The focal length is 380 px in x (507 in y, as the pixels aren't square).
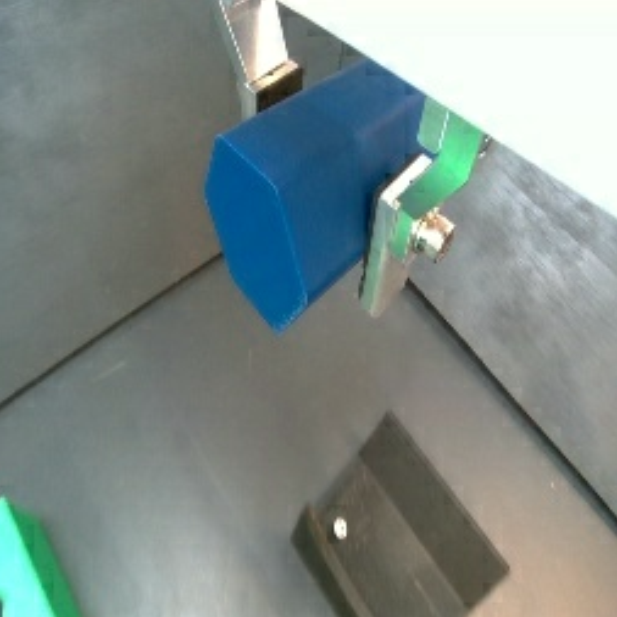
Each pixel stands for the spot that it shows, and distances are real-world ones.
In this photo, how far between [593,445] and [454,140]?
347mm

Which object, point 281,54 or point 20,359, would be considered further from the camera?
point 20,359

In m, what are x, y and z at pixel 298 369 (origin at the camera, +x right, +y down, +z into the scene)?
(-0.009, 0.043, 0.360)

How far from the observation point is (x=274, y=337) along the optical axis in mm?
371

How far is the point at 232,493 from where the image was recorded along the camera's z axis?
305mm

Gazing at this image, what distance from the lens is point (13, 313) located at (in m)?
0.30

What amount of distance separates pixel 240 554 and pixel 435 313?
0.27m

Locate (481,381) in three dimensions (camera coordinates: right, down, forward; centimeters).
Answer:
(17.4, 5.5, 38.5)

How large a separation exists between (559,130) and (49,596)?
298mm

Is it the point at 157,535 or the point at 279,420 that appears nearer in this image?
the point at 157,535

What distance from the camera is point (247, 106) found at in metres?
0.14

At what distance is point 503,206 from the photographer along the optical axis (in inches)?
14.91

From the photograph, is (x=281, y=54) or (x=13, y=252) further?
(x=13, y=252)

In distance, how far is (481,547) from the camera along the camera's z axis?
0.924 feet

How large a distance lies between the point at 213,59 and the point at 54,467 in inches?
11.99

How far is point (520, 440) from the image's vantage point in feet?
1.19

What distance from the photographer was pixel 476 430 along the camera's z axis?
1.184 ft

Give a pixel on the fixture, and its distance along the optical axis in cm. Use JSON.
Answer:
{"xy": [408, 540], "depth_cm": 30.3}
